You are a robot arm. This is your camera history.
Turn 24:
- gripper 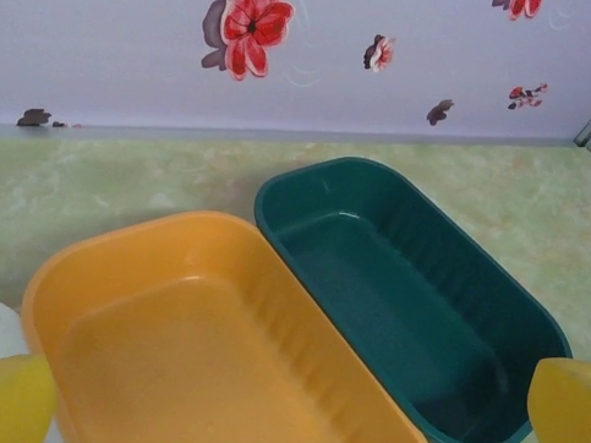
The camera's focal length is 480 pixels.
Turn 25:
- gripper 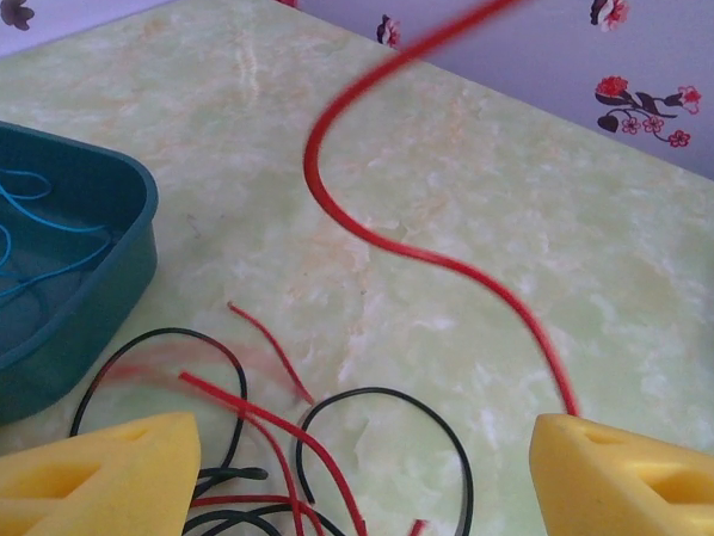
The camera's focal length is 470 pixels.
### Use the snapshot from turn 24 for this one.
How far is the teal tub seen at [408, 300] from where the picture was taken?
42.2 centimeters

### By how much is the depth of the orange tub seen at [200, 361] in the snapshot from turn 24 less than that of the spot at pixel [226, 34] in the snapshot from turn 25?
20.7 centimeters

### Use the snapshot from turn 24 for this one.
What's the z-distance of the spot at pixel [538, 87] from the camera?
66.5 centimeters

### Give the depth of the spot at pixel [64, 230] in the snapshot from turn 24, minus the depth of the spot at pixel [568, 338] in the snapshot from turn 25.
6.3 centimeters

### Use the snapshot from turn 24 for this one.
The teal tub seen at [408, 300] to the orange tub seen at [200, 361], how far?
18.8 centimeters

